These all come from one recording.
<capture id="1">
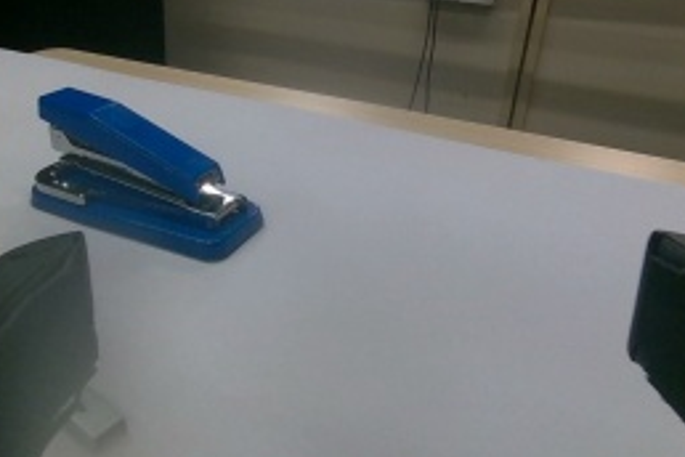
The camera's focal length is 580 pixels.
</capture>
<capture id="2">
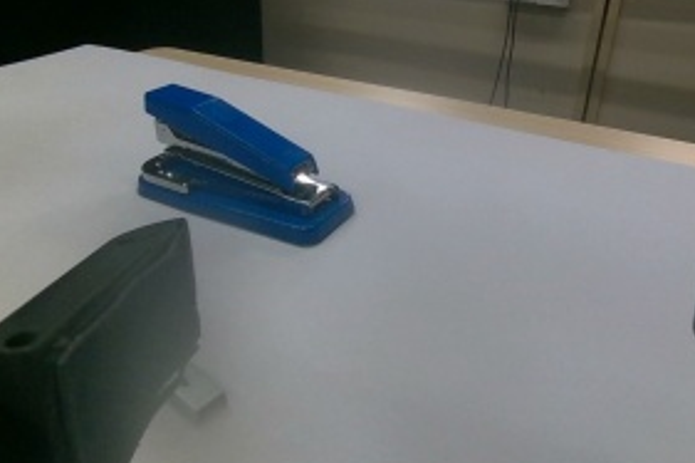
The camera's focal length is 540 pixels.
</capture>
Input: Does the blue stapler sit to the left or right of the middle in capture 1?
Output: Left.
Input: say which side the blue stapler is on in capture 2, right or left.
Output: Left.
